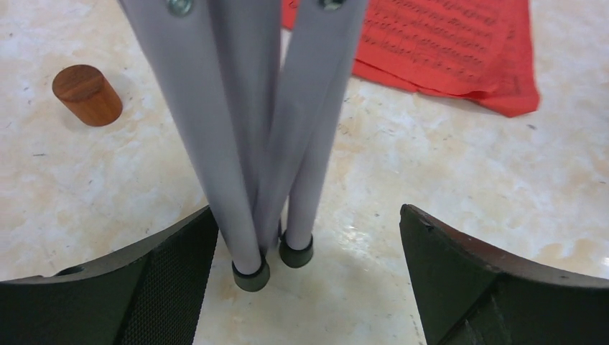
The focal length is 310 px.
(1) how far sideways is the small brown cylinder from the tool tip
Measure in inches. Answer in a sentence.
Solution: The lateral shift required before the jaws line up with the small brown cylinder is 5.5 in to the left.
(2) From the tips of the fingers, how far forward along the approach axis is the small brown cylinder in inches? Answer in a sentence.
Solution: The forward distance from the fingertips along the gripper's axis to the small brown cylinder is 3.1 in.
